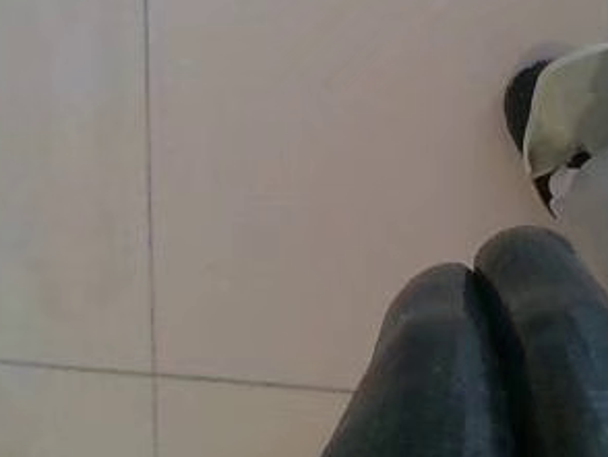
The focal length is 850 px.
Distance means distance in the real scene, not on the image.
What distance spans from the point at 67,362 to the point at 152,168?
0.193 m

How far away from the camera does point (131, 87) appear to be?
69.3cm

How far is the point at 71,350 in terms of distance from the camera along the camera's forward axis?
30.24 inches

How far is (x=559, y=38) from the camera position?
2.026 feet

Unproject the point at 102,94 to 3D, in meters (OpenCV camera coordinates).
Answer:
(-0.161, -0.109, 0.699)

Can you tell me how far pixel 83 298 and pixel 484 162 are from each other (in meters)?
0.363

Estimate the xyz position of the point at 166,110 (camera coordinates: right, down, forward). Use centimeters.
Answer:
(-11.2, -9.8, 70.7)

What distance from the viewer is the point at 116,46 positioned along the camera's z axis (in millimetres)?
685

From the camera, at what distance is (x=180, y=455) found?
78.2 cm

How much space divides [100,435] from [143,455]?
43mm

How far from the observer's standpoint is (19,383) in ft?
2.589

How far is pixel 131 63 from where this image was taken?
68.8 centimetres

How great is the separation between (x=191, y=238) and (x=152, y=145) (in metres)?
0.085

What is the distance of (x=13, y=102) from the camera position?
718 mm

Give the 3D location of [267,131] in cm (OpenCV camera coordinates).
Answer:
(-2.8, -8.0, 69.3)

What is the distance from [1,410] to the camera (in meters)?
0.801
